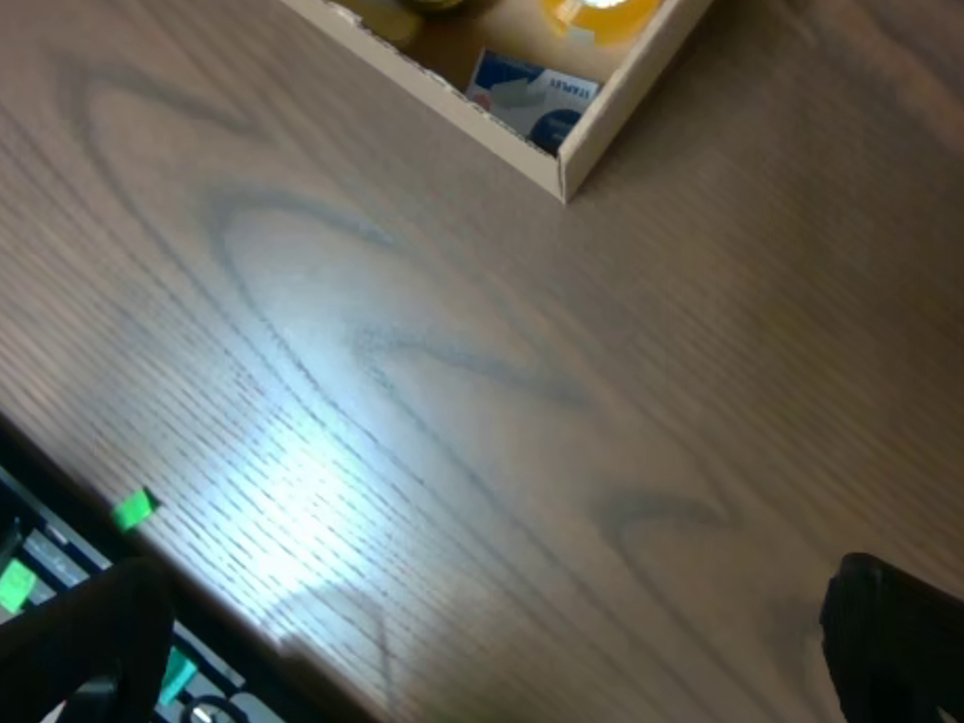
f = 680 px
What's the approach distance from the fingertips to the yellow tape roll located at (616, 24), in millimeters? 238 millimeters
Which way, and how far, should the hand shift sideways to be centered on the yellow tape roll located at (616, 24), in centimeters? 5.1 centimeters right
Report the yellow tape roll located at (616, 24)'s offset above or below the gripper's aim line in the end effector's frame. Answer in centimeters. 8.1 centimeters up
